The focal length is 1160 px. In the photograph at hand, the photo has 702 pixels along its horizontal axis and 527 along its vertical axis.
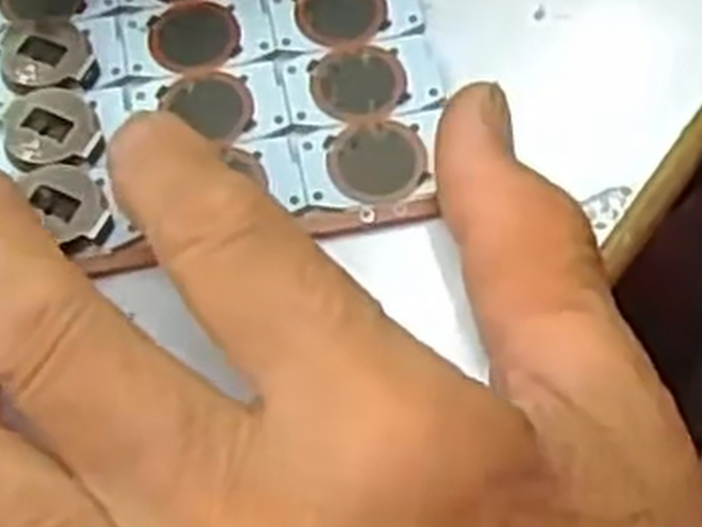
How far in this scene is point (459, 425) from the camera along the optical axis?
14.9cm

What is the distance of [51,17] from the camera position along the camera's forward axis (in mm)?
230

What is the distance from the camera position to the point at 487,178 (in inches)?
7.60

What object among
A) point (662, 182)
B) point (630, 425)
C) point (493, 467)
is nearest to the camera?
point (493, 467)

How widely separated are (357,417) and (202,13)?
114mm

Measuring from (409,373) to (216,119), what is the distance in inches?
3.36

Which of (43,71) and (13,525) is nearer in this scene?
(13,525)

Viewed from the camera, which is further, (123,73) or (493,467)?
(123,73)

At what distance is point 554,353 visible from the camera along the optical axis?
185mm

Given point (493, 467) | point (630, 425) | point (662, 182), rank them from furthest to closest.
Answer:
point (662, 182) > point (630, 425) > point (493, 467)

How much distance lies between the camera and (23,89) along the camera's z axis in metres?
0.220

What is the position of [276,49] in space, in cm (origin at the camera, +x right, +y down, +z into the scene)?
(-1.5, -4.3, 22.9)

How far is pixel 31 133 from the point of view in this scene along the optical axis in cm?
21.5

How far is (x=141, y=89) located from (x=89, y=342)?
0.077 meters

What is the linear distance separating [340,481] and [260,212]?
0.046m

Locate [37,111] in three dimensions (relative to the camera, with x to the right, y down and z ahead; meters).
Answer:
(-0.060, -0.029, 0.218)

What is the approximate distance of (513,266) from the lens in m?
0.190

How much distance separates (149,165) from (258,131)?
0.034 metres

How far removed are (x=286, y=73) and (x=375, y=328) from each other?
0.267ft

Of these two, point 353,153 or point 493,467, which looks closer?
point 493,467

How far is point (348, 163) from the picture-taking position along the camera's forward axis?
0.216m

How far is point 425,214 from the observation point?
213mm

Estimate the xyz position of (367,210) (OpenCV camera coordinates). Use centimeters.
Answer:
(0.3, -1.0, 21.2)
